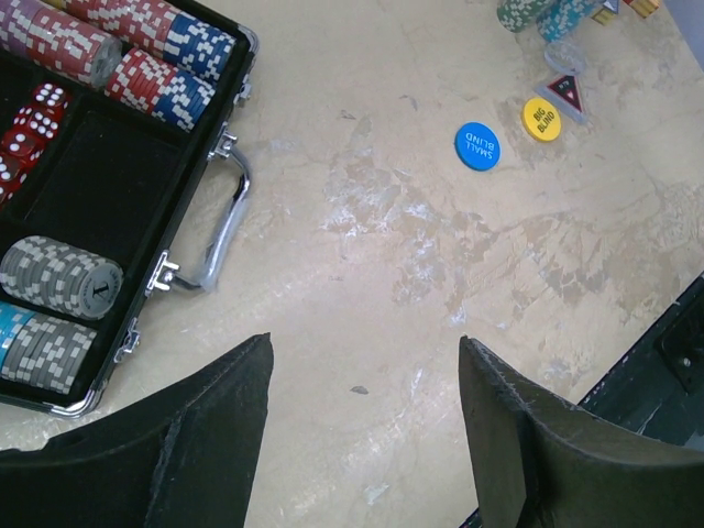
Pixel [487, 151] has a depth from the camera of 18.2 in.
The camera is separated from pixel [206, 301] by 13.9 in.
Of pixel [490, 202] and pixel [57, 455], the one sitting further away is pixel [490, 202].
